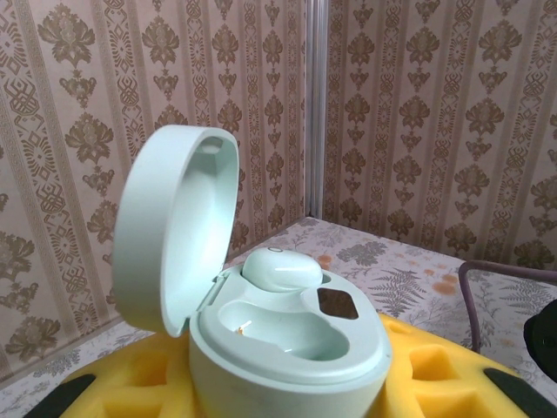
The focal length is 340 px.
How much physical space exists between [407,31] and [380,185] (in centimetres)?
34.9

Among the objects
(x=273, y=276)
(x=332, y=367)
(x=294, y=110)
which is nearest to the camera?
(x=332, y=367)

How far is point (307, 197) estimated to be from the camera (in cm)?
98.9

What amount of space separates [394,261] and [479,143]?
0.30m

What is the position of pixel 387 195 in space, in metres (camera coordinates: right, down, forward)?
(0.270, -0.036, 0.860)

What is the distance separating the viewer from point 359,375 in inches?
2.40

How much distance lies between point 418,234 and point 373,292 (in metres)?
0.29

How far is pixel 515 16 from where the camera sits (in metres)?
0.60

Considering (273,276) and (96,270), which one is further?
(96,270)

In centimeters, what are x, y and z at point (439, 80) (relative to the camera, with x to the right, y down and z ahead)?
(33.2, -27.0, 70.6)

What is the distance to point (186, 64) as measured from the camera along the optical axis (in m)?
0.60

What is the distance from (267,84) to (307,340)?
76.0 centimetres

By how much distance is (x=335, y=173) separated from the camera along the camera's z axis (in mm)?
937

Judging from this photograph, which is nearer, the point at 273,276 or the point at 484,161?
the point at 273,276

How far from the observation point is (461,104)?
27.30 inches

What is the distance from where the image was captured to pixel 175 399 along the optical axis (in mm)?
62

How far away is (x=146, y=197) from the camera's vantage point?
62 millimetres

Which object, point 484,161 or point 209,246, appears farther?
point 484,161

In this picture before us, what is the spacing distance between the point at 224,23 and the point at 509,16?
20.57 inches

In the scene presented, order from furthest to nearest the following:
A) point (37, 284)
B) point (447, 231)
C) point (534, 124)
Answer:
point (447, 231) > point (534, 124) > point (37, 284)

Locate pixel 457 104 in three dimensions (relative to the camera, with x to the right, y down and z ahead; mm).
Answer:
(366, -217, 700)

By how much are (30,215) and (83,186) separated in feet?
0.25

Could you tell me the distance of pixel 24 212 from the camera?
17.92 inches
